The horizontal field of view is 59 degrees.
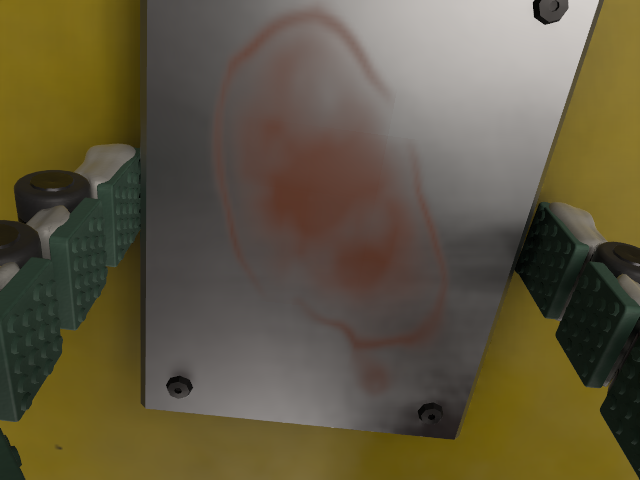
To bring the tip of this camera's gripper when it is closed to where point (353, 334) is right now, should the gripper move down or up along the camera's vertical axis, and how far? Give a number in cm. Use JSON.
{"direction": "down", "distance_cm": 3.2}

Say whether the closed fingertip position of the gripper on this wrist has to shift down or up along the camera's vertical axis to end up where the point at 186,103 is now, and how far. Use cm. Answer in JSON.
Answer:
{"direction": "up", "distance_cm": 2.7}

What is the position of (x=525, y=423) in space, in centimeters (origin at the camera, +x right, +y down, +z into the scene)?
(7.3, 6.5, 20.1)

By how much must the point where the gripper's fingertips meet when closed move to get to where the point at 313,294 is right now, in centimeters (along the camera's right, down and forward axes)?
(-0.7, 2.0, 0.4)

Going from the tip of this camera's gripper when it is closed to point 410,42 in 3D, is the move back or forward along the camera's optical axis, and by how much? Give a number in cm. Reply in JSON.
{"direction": "back", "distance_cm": 2.5}

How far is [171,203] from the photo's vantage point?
14.2 cm

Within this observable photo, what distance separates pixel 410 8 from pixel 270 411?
0.119 metres

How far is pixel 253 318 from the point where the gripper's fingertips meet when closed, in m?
0.037

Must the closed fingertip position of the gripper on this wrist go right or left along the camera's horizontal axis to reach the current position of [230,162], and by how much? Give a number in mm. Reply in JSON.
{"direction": "left", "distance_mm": 27}

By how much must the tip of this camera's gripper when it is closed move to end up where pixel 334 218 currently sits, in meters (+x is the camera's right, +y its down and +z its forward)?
(-0.002, -0.001, -0.006)

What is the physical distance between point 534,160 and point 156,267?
0.327ft

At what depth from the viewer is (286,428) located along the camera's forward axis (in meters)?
0.202

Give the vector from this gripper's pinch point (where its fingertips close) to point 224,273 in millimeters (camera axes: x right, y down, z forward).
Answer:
(-31, 14, 1)

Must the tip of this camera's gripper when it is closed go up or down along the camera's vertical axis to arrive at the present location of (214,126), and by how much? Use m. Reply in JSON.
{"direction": "up", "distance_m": 0.022}

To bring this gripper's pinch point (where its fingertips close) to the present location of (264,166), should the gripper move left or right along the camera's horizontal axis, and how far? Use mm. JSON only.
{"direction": "left", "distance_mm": 19}

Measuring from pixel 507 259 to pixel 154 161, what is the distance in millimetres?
94

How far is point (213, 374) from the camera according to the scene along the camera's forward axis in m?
0.165

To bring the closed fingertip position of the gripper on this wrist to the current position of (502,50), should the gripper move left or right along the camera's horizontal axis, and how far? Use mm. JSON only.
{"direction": "right", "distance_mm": 35}

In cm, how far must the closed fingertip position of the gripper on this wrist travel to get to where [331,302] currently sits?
2.3

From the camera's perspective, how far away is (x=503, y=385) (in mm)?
193
